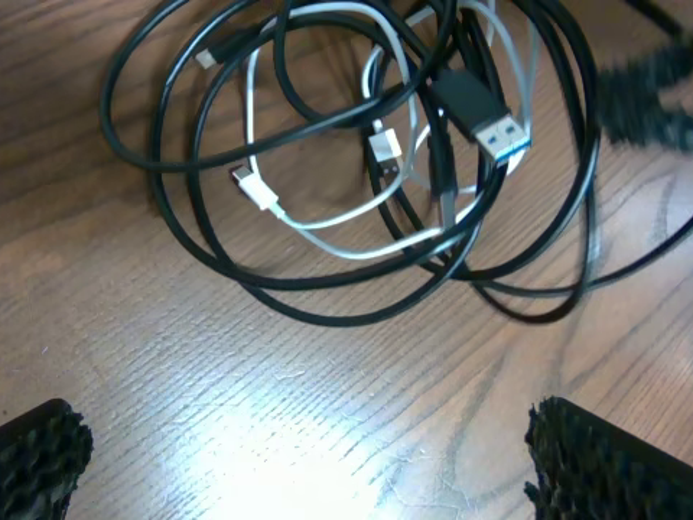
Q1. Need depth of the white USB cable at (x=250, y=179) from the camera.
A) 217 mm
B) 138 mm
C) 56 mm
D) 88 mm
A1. A

